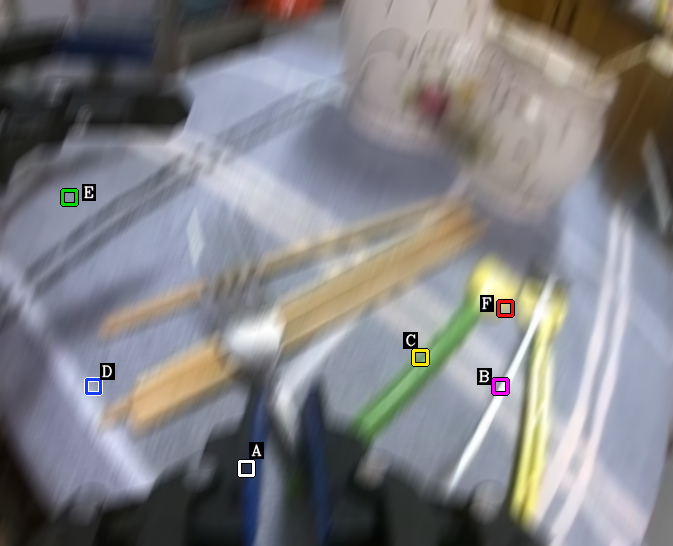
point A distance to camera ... 7.7 centimetres
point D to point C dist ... 12.7 centimetres
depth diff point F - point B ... 2.3 centimetres
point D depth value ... 11.4 centimetres
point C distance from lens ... 14.1 centimetres
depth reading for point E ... 17.2 centimetres
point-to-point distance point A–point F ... 13.6 centimetres
